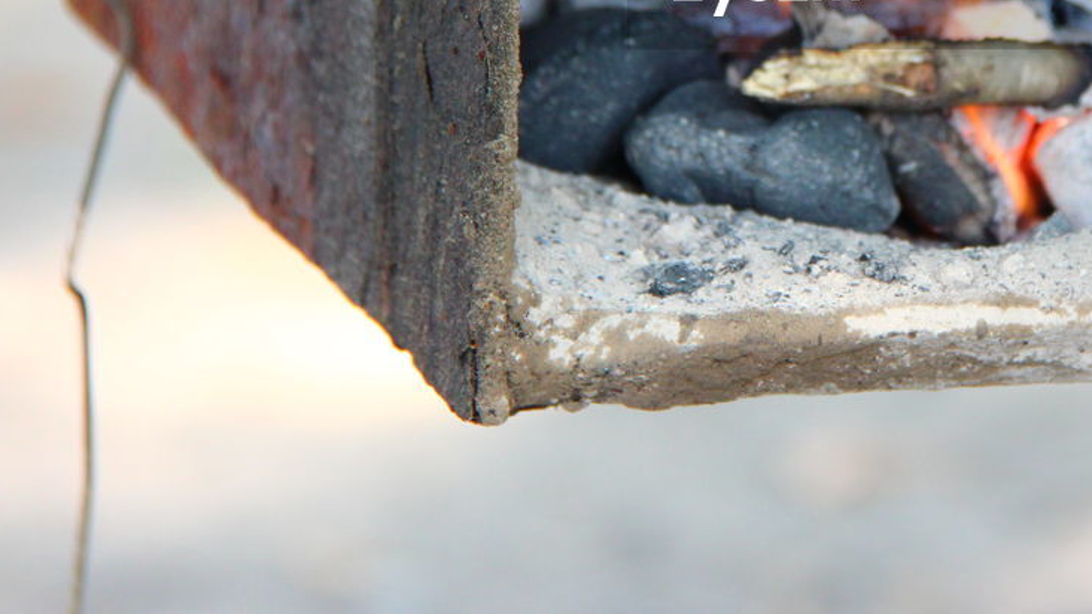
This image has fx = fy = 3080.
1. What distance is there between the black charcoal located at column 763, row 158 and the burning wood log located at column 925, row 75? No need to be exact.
Roughly 5cm in a straight line.
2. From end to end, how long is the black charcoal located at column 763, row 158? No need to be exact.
That's around 5cm.
